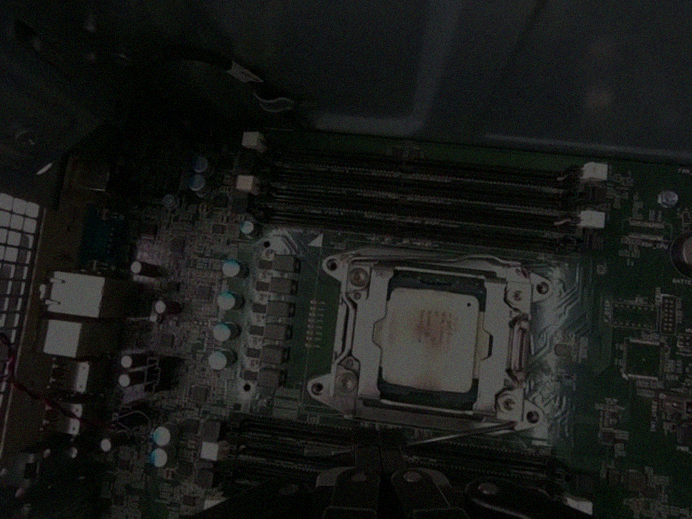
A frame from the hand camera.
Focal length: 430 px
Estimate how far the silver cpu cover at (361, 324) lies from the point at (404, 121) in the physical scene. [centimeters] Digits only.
9.4
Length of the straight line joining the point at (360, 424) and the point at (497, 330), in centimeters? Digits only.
7.2
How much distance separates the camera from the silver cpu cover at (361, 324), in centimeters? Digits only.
18.8
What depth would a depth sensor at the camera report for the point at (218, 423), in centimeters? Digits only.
17.4
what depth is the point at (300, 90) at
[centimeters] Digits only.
17.8
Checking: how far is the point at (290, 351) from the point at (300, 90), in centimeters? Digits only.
11.4
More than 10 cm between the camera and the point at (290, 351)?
Yes.
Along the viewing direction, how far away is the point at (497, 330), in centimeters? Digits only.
18.2
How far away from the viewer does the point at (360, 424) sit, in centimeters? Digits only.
18.7
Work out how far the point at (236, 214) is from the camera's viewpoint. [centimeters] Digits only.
20.3
